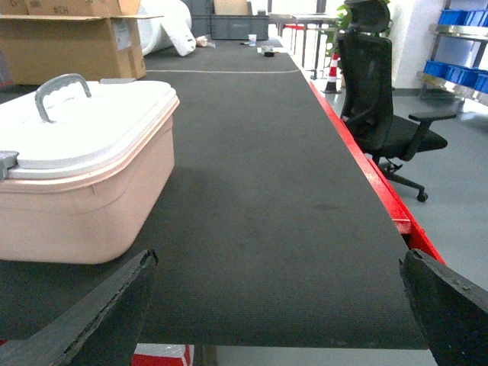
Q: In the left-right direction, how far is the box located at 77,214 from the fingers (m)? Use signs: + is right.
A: -0.191
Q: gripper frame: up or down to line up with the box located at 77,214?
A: down
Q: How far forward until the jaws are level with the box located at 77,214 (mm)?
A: 184
